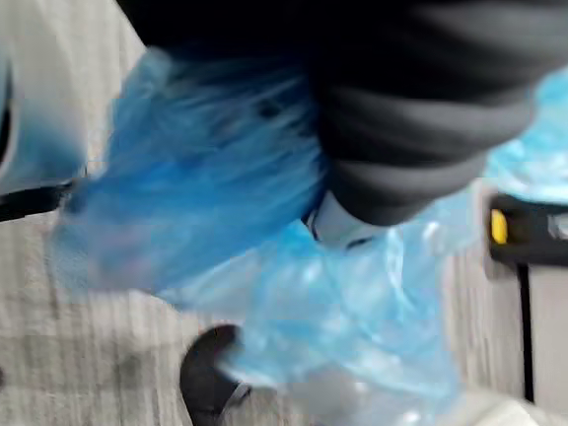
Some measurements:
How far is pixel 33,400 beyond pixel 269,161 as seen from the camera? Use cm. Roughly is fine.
Measured from the camera, pixel 33,400 sits behind pixel 269,161 by 41 centimetres.

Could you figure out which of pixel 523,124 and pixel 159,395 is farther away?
Between pixel 523,124 and pixel 159,395, the greater distance from the camera belongs to pixel 159,395.

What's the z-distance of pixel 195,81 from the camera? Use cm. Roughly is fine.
The depth of pixel 195,81 is 7 centimetres.

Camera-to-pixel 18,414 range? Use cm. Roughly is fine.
As far as I can tell, pixel 18,414 is 47 centimetres from the camera.

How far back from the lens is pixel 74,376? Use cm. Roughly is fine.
Seen from the camera, pixel 74,376 lies at a depth of 52 centimetres.

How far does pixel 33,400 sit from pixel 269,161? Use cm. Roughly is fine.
In the real scene, pixel 269,161 and pixel 33,400 are separated by 67 centimetres, point to point.

